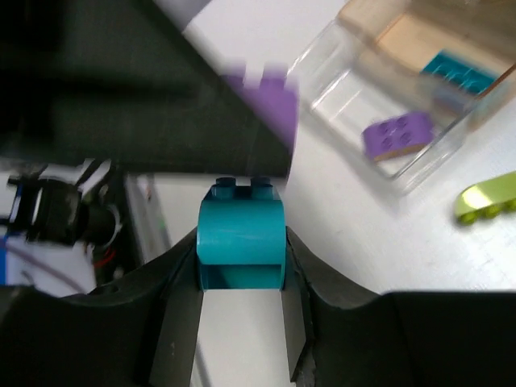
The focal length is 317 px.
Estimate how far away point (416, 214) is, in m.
0.28
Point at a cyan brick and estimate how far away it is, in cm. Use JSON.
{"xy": [460, 71], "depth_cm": 27.3}
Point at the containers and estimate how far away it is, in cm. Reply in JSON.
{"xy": [403, 97], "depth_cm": 31.4}
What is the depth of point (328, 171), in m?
0.34
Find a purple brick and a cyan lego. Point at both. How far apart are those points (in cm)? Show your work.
Purple brick: pixel (395, 135), depth ≈ 28.9 cm
Cyan lego: pixel (240, 238), depth ≈ 11.1 cm
Gap in the image plane ≈ 15.0 cm
Depth gap = 28.9 - 11.1 = 17.8 cm
Distance = sqrt(gap in the image plane^2 + depth gap^2) = sqrt(15.0^2 + 17.8^2) = 23.3 cm
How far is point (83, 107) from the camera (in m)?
0.08
